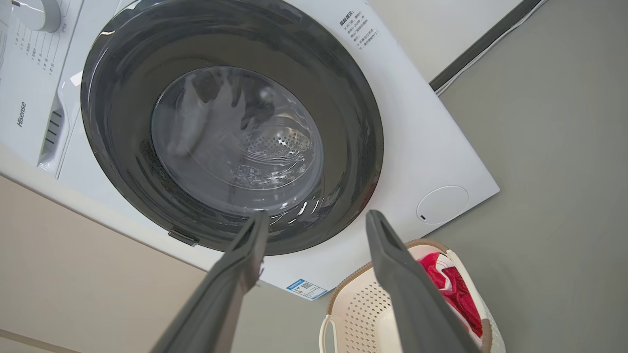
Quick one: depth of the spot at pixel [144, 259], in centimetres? 101.7
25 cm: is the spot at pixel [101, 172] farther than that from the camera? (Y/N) Y
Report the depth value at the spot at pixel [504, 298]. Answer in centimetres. 41.0
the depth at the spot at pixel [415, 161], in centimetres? 44.5
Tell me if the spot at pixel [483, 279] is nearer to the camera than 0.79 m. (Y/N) Y
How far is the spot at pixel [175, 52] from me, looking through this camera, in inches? 12.6
